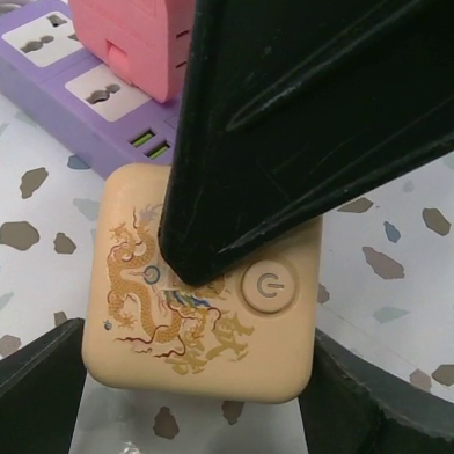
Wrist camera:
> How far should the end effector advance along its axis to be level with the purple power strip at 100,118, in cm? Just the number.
9.2
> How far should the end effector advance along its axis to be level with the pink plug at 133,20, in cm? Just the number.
10.2
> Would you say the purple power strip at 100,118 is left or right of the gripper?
left
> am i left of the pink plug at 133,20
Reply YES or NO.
NO
